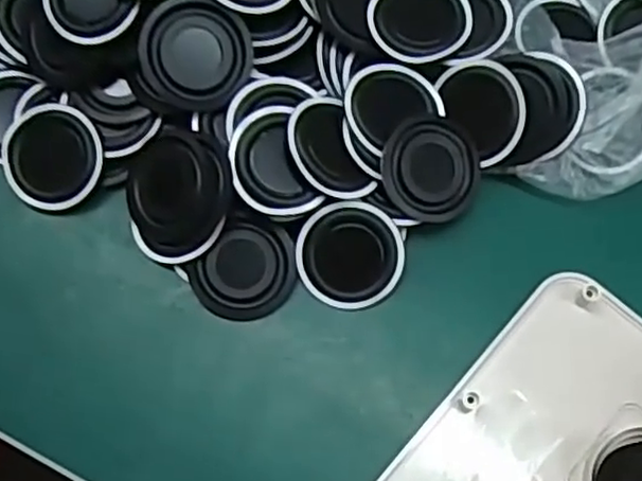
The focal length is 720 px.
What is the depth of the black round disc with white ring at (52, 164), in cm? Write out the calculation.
Endpoints: (52, 103), (52, 212)
Actual span ≈ 4.1 cm
Span in pixels = 212 − 103 = 109 px
Distance from the camera = focal length × actual span ÷ span in pixels = 720 × 4.1 ÷ 109 = 27.1 cm
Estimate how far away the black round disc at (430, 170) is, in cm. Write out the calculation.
Endpoints: (430, 116), (430, 224)
Actual span ≈ 4.0 cm
Span in pixels = 224 − 116 = 108 px
Distance from the camera = focal length × actual span ÷ span in pixels = 720 × 4.0 ÷ 108 = 26.7 cm
